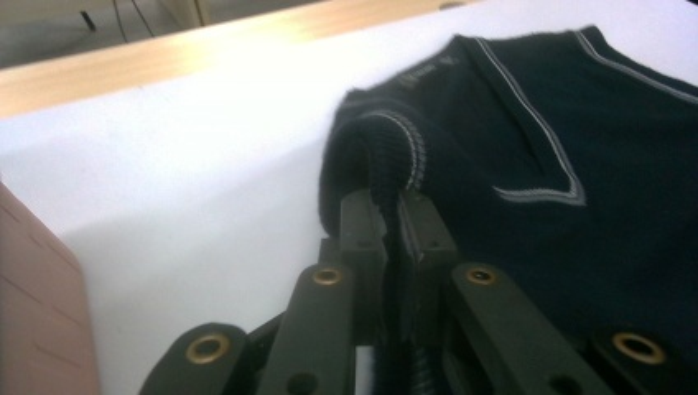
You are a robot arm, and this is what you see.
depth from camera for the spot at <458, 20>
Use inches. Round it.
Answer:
Close to 15 inches.
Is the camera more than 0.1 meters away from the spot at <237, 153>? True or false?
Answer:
true
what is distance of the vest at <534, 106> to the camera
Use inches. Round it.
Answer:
Estimated at 11 inches.
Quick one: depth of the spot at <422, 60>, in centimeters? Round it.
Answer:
It's about 32 centimeters away.
